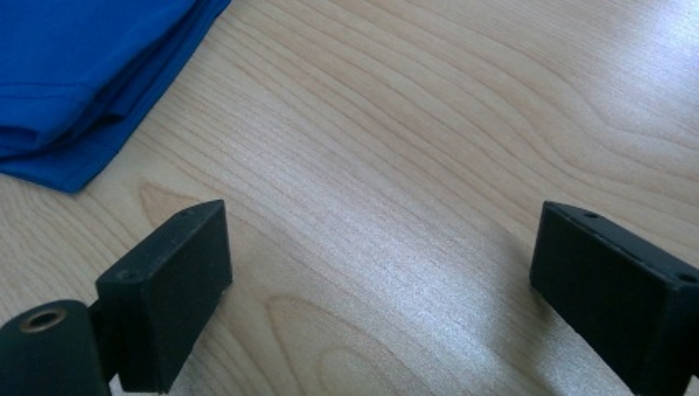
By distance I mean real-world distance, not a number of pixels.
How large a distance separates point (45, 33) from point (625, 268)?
20.5 centimetres

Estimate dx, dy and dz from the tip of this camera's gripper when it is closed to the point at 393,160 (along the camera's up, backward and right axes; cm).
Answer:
(1.9, -0.5, 0.6)

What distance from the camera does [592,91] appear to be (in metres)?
0.132

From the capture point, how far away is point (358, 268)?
0.101m

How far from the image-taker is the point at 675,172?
115 millimetres

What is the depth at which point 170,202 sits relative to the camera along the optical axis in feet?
0.365

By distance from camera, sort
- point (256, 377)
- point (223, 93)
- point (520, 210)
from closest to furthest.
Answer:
point (256, 377)
point (520, 210)
point (223, 93)

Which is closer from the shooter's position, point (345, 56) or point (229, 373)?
point (229, 373)

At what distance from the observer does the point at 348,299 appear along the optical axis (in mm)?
97

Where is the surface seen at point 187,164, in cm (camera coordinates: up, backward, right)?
(1.1, -11.8, -5.3)

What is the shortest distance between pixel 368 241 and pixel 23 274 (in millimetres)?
98

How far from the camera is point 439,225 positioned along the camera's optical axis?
0.107 metres

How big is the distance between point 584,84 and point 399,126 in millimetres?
73

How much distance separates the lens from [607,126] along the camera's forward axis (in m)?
0.124

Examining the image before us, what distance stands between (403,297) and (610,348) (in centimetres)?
4.6

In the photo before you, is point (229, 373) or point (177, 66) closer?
point (229, 373)

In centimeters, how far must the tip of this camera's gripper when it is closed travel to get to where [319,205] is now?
1.9

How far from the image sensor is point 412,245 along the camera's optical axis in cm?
10.4

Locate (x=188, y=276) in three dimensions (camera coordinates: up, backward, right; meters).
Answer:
(-0.015, -0.069, -0.031)

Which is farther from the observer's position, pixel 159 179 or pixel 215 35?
pixel 215 35

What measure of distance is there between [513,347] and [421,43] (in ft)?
0.374

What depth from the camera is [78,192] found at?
113mm

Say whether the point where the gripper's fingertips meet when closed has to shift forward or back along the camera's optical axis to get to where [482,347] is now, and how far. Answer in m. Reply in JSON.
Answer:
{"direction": "back", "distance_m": 0.021}

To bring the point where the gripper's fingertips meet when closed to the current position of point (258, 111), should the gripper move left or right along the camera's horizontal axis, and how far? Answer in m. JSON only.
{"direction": "left", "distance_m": 0.041}

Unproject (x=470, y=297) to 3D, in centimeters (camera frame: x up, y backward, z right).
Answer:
(-2.7, -9.7, 3.3)

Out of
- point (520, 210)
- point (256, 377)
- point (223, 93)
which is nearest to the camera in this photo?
point (256, 377)

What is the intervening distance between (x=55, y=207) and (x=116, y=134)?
29 millimetres
